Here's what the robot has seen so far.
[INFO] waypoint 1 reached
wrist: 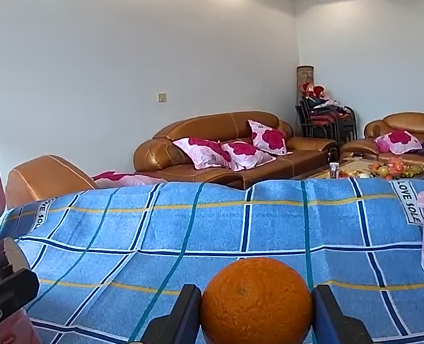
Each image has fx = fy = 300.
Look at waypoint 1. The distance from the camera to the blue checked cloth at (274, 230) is 0.37 metres.
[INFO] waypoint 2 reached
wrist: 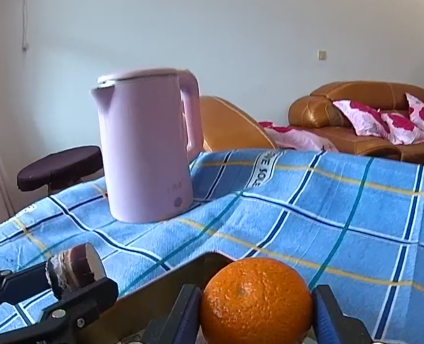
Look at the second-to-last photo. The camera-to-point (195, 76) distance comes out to 3.12 metres.
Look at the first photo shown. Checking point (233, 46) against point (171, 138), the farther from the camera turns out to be point (233, 46).
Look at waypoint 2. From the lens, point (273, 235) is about 0.35 metres away.
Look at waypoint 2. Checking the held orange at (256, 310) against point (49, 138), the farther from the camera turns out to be point (49, 138).
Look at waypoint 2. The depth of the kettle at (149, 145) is 0.40 metres.
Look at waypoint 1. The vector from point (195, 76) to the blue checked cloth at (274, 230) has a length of 2.98 metres.
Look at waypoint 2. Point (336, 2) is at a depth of 2.41 metres.
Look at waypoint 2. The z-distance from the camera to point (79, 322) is 0.13 metres.
